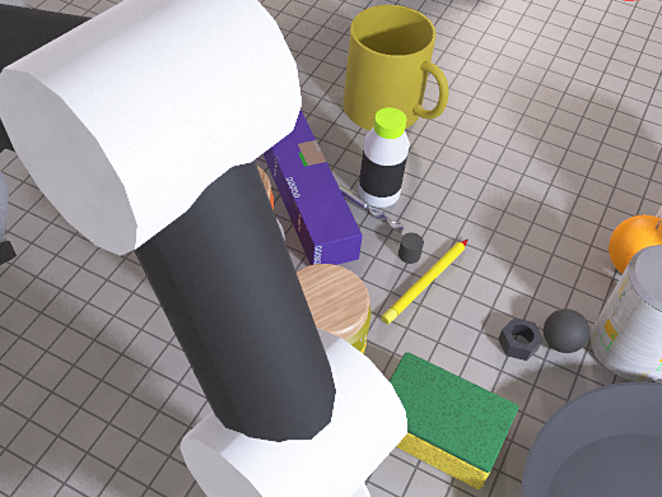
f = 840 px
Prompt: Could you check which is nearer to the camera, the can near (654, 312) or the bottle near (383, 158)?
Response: the can

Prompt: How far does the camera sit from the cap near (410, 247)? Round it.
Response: 81 cm

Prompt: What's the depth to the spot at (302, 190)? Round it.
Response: 83 cm

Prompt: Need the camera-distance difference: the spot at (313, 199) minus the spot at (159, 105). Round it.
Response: 47 cm

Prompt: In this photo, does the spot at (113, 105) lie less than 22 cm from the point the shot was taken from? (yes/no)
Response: no

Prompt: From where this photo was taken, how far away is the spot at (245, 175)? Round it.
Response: 40 cm

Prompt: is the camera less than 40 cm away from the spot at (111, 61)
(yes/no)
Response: yes

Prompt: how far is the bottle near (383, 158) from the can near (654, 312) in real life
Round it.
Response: 28 cm

